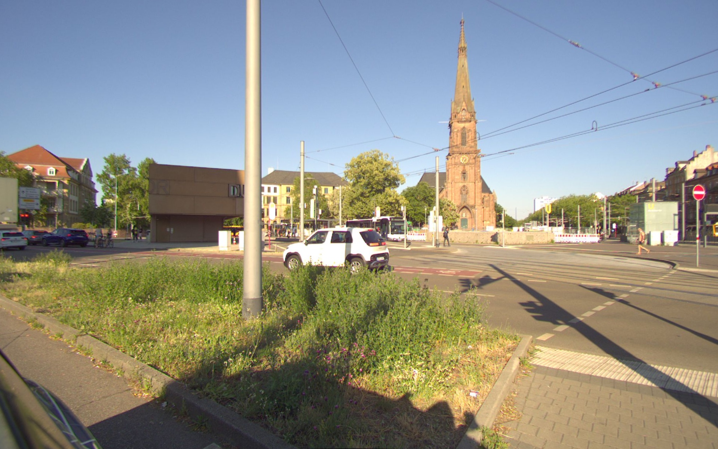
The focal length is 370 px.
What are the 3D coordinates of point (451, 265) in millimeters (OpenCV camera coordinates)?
(4314, 1807, 16328)

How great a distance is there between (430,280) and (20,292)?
9.94 metres

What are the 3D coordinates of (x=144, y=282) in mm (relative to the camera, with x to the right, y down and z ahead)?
(-4069, 1124, 7249)

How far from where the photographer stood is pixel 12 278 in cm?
1017

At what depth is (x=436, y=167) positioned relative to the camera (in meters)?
29.9

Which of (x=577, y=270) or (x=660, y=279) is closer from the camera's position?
(x=660, y=279)

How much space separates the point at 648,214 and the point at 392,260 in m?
37.4

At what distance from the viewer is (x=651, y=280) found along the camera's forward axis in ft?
36.9

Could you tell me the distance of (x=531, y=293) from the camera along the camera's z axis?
886cm

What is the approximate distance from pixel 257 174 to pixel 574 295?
756 centimetres

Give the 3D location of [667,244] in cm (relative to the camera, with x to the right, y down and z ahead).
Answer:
(2990, 198, 3551)

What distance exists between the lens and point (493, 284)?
34.0ft

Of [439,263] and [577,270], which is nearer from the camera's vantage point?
[577,270]

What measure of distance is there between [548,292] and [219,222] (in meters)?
38.7

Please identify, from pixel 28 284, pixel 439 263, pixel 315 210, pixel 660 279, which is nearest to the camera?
pixel 28 284

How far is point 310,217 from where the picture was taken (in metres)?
28.0

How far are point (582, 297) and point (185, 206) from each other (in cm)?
3630

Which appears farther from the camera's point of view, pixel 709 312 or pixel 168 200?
pixel 168 200

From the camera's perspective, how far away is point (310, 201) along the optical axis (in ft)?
92.1

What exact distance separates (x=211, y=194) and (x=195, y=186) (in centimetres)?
161

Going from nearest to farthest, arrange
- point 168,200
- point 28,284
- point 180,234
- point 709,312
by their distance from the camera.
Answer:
point 709,312
point 28,284
point 168,200
point 180,234

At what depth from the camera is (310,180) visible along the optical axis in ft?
82.5

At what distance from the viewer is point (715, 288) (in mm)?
9738
